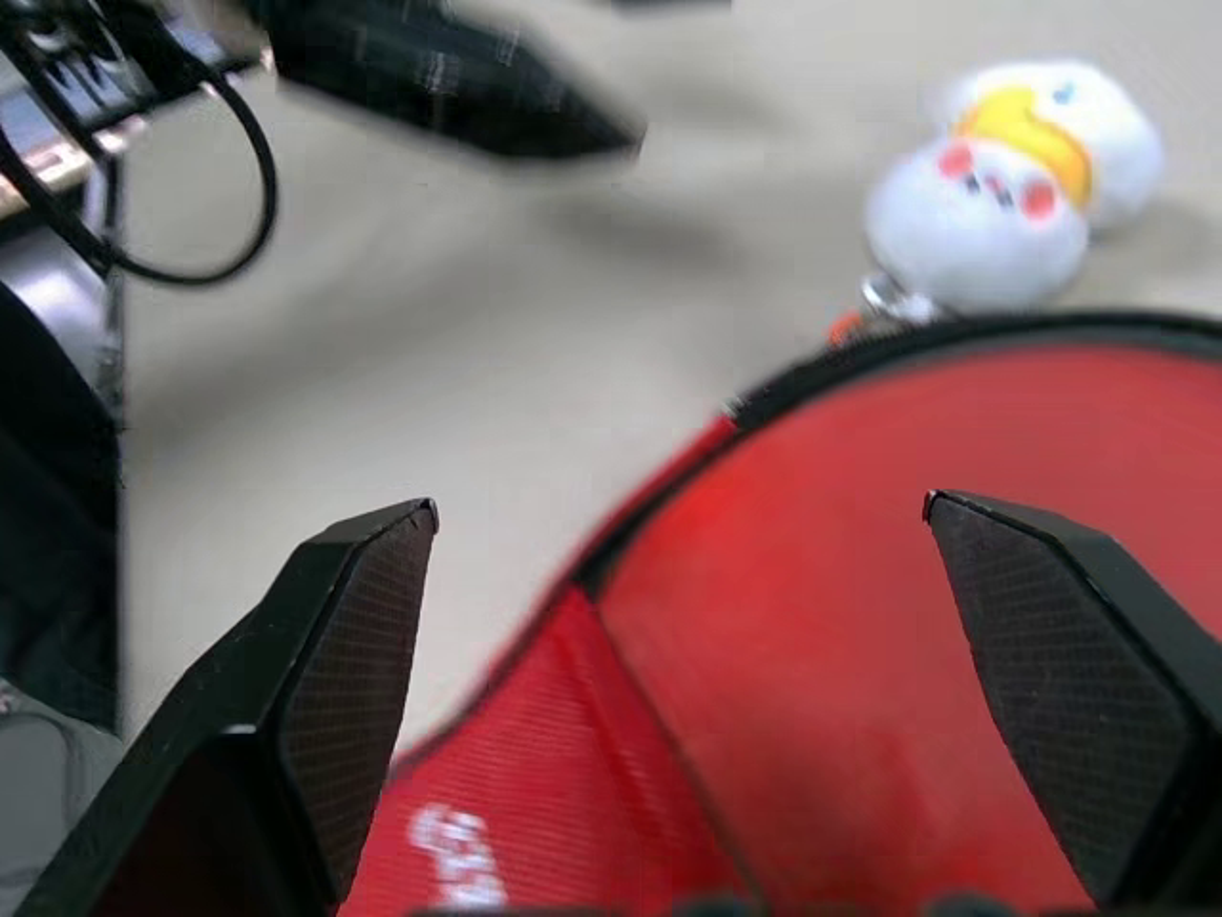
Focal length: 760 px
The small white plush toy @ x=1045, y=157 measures 5.0 cm across.
